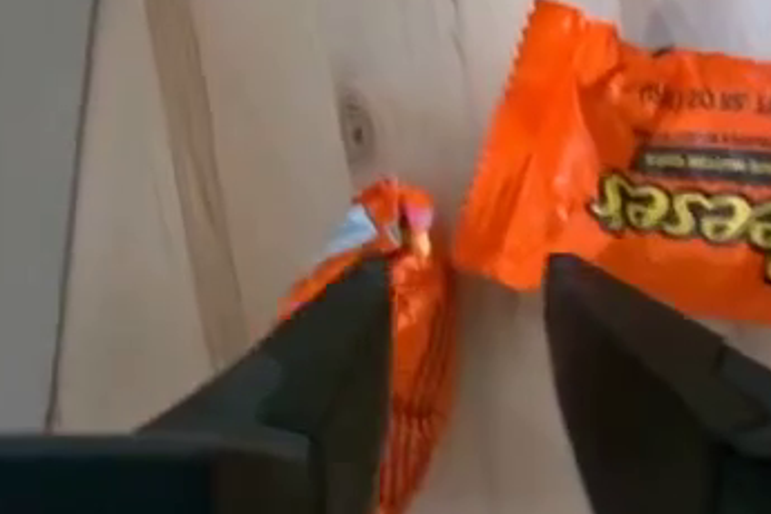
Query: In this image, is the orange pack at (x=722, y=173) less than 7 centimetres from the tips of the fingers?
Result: yes
